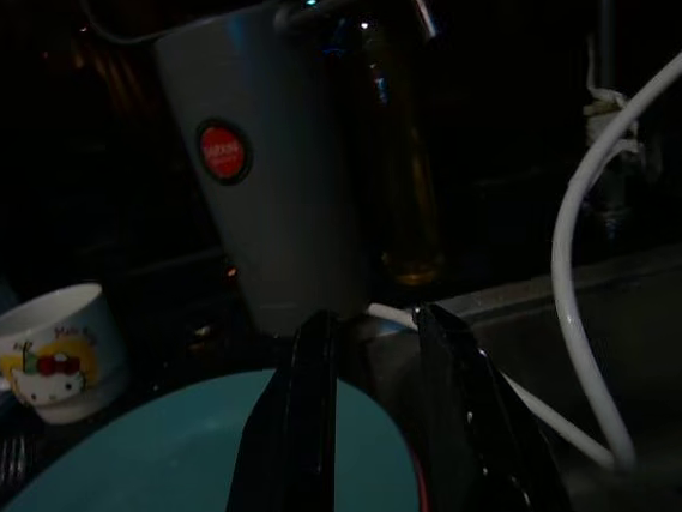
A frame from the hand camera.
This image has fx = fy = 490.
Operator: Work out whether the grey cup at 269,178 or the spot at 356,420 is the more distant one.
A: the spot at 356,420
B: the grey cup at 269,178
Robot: B: the grey cup at 269,178
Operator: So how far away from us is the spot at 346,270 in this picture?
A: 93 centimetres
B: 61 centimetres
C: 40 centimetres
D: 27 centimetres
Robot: C: 40 centimetres
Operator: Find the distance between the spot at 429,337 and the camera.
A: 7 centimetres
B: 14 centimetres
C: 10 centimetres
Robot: C: 10 centimetres
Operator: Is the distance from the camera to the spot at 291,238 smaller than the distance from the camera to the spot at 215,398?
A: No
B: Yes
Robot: A: No
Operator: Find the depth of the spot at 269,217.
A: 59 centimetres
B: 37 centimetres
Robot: B: 37 centimetres
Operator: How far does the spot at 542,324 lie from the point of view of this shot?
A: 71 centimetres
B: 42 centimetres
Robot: B: 42 centimetres
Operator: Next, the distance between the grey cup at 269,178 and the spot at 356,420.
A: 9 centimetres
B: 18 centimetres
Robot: B: 18 centimetres
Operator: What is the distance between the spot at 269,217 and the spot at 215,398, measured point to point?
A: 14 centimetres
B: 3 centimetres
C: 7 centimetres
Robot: A: 14 centimetres
